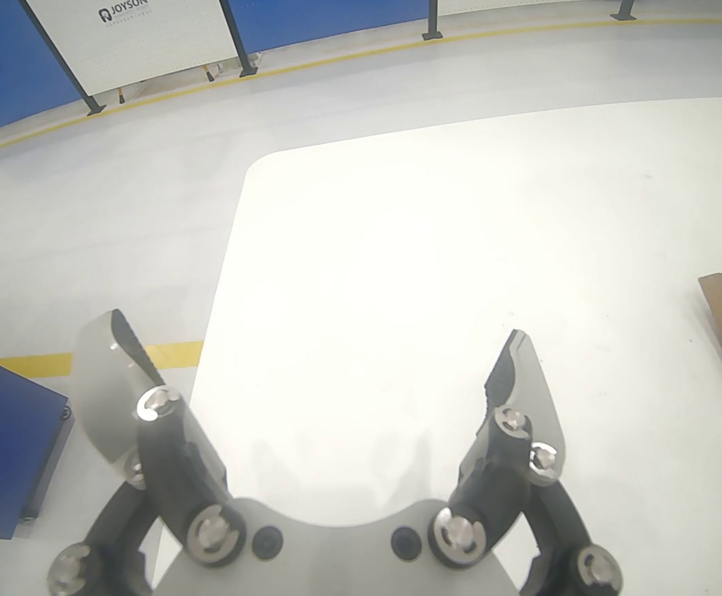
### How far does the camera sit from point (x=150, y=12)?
88.1 in

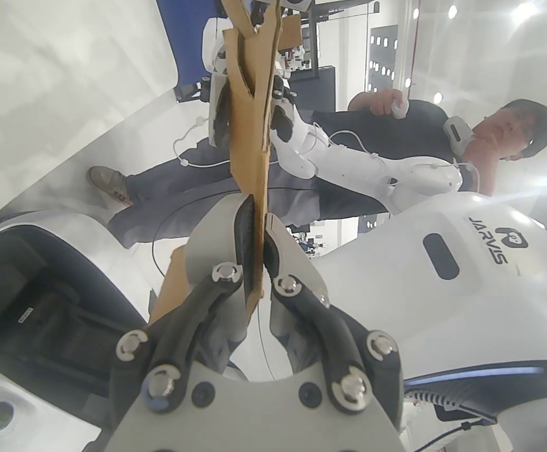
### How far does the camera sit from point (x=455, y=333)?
11.0 in

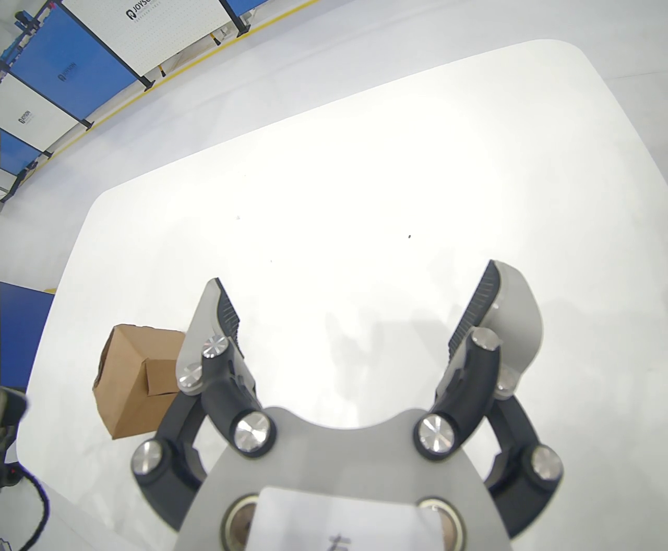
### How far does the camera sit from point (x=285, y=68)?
70.2 in

